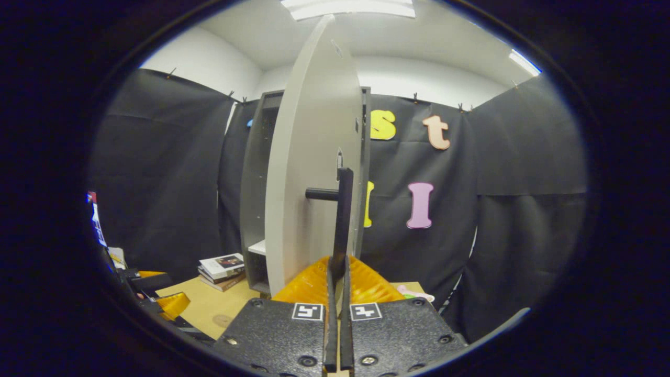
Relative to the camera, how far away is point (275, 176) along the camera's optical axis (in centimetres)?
10.2

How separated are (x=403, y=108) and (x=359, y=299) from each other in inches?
44.47

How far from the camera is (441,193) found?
789 millimetres

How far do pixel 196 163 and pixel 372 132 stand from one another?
102.0 cm

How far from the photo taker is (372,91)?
3.108 ft

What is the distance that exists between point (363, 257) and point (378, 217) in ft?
0.914

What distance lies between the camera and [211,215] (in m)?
0.788

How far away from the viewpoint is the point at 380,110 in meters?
0.908

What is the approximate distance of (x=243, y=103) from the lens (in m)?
0.862

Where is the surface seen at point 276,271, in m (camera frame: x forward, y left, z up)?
(0.098, 0.040, -0.061)

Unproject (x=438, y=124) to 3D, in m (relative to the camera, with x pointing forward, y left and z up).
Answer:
(0.815, -0.628, 0.468)

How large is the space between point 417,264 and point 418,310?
37.91 inches

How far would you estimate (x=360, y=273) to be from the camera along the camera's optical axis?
0.347ft

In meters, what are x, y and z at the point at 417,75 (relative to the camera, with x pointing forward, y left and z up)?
(0.883, -0.632, 1.023)

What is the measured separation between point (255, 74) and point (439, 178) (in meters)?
1.562

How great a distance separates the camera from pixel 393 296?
0.075m

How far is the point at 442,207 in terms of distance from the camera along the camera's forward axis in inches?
30.83

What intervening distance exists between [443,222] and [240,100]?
157.8 cm
